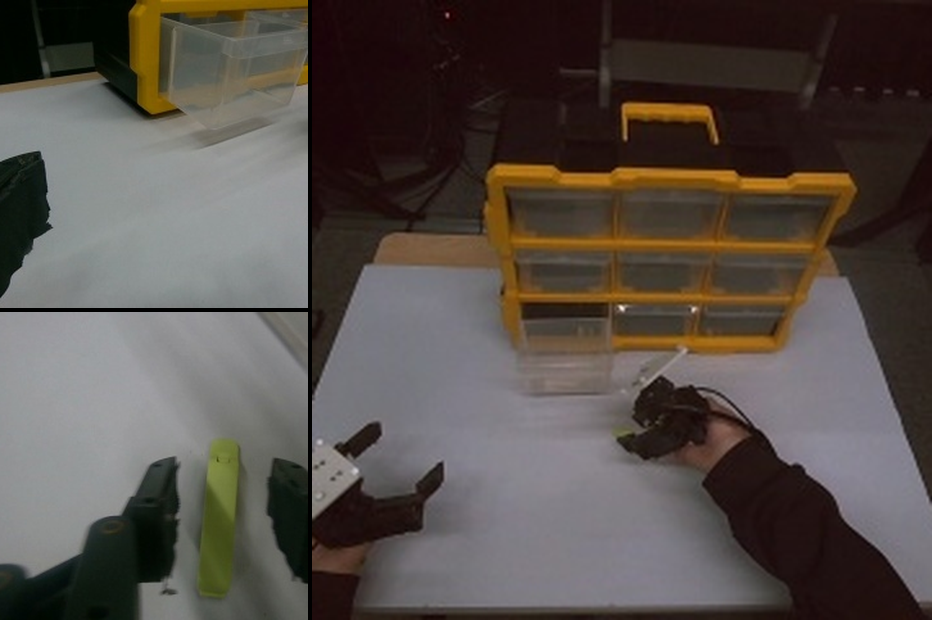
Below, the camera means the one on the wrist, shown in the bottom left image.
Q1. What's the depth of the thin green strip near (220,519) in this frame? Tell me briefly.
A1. The camera sees the thin green strip near (220,519) at a depth of 11.6 centimetres.

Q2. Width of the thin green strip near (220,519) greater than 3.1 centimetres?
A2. no

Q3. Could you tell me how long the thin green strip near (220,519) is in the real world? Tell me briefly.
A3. The object referred to as the thin green strip near (220,519) is roughly 6.7 centimetres long.

